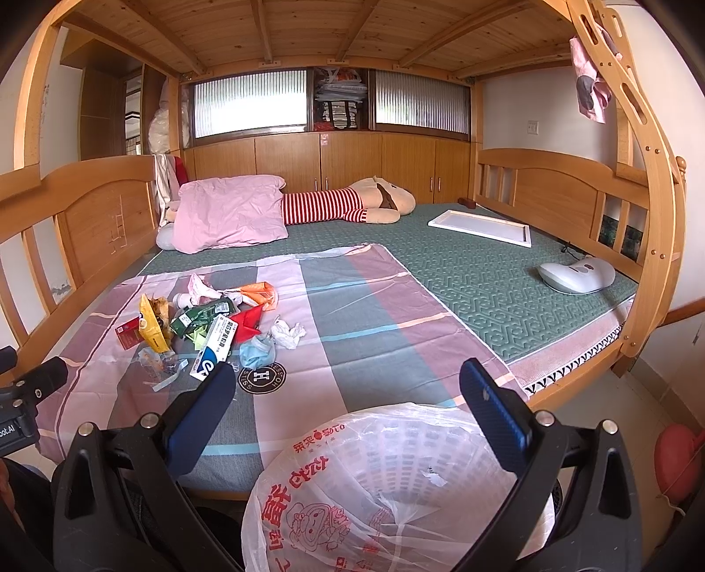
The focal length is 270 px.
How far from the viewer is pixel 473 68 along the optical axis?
1123 millimetres

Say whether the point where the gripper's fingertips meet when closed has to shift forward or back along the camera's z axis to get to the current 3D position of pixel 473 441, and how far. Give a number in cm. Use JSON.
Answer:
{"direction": "forward", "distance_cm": 10.1}

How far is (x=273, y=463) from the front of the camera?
221 mm

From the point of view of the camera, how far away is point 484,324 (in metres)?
0.52

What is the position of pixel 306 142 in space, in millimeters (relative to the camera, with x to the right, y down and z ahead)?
(-252, -827, 1402)

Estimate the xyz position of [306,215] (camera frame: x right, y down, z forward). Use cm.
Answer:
(-19.9, -32.3, 121.6)

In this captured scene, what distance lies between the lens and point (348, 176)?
1.54m

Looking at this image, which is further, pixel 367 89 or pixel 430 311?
pixel 367 89

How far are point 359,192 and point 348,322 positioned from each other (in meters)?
0.92

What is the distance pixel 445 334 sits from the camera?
0.50m

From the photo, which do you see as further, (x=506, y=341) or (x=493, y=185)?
(x=493, y=185)

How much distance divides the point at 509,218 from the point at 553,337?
1212 mm

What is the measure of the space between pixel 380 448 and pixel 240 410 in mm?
206

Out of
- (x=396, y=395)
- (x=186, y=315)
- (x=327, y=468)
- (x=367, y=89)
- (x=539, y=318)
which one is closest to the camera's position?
(x=327, y=468)

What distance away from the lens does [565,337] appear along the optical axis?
45.3 cm

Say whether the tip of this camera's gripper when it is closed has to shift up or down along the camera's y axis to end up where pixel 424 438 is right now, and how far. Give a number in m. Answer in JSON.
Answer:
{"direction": "down", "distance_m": 0.139}

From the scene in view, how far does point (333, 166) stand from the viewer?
1496 millimetres

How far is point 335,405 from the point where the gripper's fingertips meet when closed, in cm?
26.8

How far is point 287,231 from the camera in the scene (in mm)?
1155

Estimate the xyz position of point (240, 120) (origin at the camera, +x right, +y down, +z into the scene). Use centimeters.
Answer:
(-65.2, -98.4, 130.8)

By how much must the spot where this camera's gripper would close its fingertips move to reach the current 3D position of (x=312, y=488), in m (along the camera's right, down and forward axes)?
(-0.043, 0.192, 0.112)

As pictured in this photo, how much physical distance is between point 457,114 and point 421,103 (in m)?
0.28

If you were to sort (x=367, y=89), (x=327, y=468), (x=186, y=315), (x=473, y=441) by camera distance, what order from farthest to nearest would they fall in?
(x=367, y=89) → (x=186, y=315) → (x=327, y=468) → (x=473, y=441)

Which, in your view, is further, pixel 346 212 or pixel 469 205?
pixel 469 205

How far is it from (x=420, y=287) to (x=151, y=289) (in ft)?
2.58

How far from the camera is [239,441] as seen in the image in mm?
298

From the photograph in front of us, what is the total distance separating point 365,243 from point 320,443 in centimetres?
73.3
